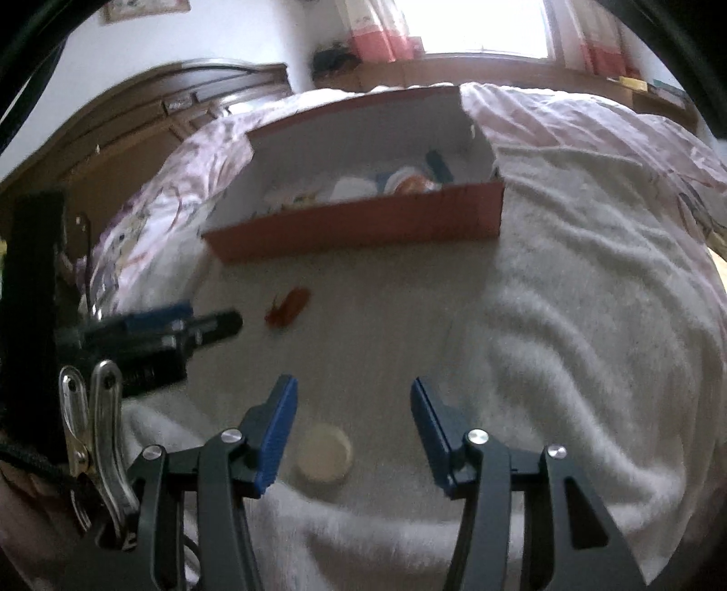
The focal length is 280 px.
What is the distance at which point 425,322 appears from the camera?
0.563ft

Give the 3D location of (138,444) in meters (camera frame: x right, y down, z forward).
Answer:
(-0.170, 0.107, 0.154)

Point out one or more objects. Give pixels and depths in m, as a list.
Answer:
- disc (324, 453): 0.133 m

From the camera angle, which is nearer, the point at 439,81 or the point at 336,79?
the point at 439,81

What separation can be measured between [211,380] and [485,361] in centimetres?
19.5

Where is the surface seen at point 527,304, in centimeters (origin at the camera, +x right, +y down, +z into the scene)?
(11.3, -0.4, 15.5)

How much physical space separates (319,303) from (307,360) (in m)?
0.046

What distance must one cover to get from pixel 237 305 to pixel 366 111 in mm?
253

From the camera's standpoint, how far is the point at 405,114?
0.252 metres

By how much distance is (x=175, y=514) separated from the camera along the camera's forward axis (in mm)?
50

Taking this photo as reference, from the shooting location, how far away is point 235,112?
1.086 m

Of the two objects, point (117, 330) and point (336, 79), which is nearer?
point (117, 330)

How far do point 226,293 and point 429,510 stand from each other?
240 millimetres

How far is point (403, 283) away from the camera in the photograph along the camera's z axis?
0.634ft

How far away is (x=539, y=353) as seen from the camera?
135mm

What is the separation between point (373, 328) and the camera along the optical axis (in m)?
0.180

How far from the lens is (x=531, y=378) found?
0.424 ft

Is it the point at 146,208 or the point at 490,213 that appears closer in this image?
the point at 490,213
